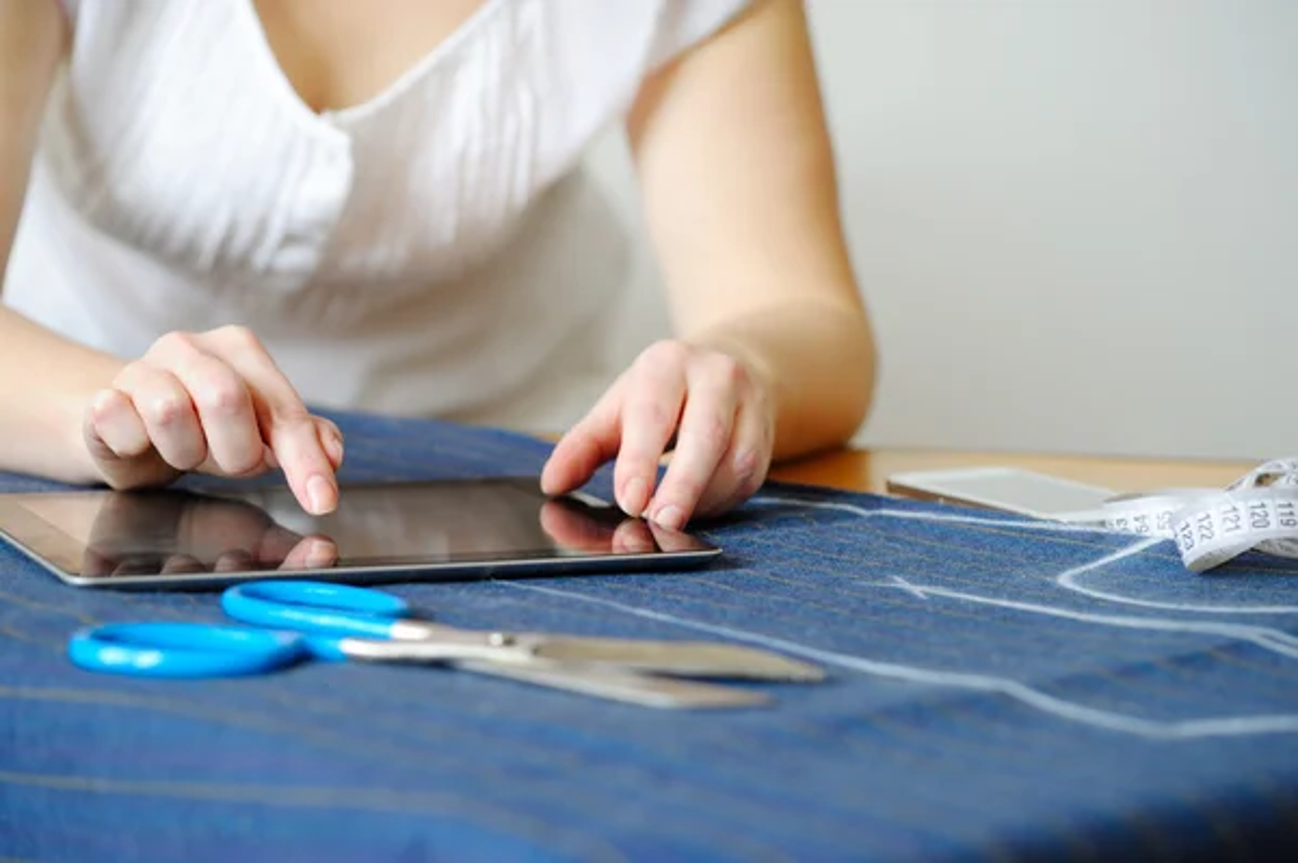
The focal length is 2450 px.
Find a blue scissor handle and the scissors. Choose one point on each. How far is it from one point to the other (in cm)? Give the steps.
Blue scissor handle: pixel (184, 649), depth ≈ 71.7 cm
Scissors: pixel (420, 639), depth ≈ 71.6 cm
Gap in the image plane ≈ 6.9 cm
Depth gap = 71.7 - 71.6 = 0.1 cm
Straight-line distance = √(gap in the image plane² + depth gap²) = √(6.9² + 0.1²) = 6.9 cm
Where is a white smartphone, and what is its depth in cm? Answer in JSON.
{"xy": [1004, 492], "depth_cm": 106.7}
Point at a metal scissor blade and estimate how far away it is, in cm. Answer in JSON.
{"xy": [619, 684], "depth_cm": 67.2}
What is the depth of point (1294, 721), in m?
0.686
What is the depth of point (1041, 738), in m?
0.663
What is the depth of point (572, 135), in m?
1.489
